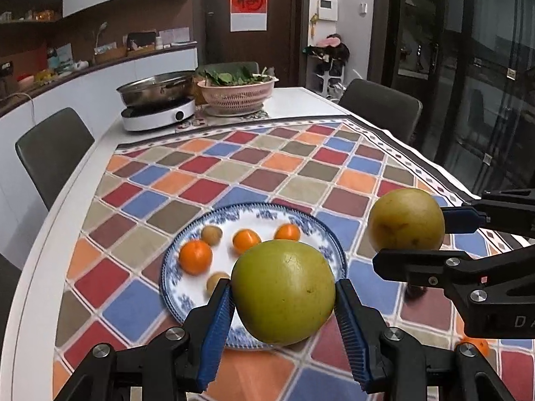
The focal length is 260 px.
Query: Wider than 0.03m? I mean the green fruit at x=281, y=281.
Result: yes
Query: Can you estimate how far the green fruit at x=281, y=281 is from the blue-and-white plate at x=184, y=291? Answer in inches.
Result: ~8.1in
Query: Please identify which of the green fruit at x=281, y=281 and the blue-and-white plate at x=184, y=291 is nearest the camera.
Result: That would be the green fruit.
